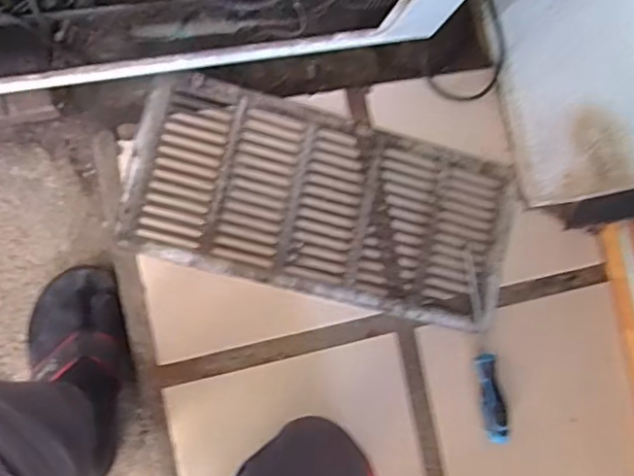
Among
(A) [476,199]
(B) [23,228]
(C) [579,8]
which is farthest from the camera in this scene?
(A) [476,199]

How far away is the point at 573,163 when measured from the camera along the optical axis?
0.69 m

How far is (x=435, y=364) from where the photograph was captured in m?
0.77

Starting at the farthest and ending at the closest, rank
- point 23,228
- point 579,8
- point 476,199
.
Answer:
point 476,199 → point 23,228 → point 579,8

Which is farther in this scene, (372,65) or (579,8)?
(372,65)

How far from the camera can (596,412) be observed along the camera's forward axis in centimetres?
80.0

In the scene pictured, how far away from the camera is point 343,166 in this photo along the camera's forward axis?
2.468ft

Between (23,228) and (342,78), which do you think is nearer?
(23,228)

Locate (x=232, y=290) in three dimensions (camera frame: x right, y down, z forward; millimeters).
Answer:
(-104, 65, 719)

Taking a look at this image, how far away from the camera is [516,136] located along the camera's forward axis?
794 mm

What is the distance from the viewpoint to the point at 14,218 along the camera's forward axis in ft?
2.33

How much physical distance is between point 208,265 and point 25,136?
27.5cm

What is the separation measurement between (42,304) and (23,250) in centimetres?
7.5

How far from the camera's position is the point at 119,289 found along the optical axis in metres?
0.70

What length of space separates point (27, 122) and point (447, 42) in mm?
573

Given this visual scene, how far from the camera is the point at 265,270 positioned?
72.6 centimetres

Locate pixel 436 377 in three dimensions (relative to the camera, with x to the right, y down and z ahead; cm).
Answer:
(15.8, 18.4, 76.7)

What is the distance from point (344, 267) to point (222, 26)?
1.052 feet

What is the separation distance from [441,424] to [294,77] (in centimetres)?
50.6

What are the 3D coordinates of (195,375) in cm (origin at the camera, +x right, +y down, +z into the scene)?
(-14.6, 16.6, 70.3)

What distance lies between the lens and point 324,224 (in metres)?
0.74

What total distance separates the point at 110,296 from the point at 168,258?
0.08m

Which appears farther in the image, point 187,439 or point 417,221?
point 417,221
